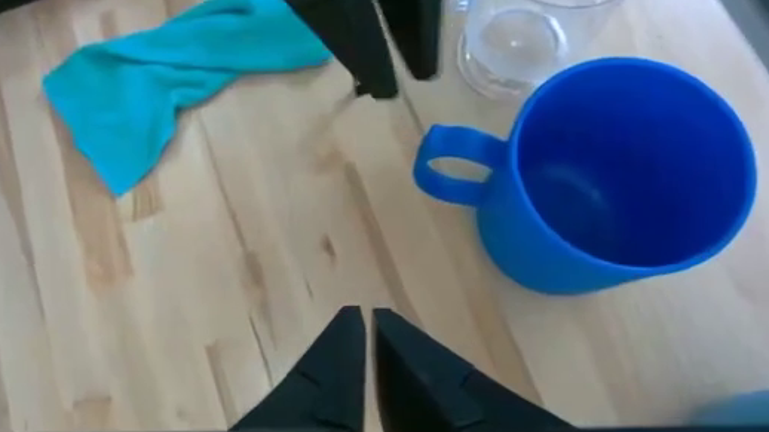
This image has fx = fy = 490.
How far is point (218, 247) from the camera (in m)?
0.43
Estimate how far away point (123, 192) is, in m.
0.45
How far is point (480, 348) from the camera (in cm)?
39.3
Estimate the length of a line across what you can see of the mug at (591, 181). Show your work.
Actual size ≈ 8.1 cm
Endpoints: (548, 79), (634, 280)
Size in pixels = √((634 - 548)² + (280 - 79)²) = 219 px
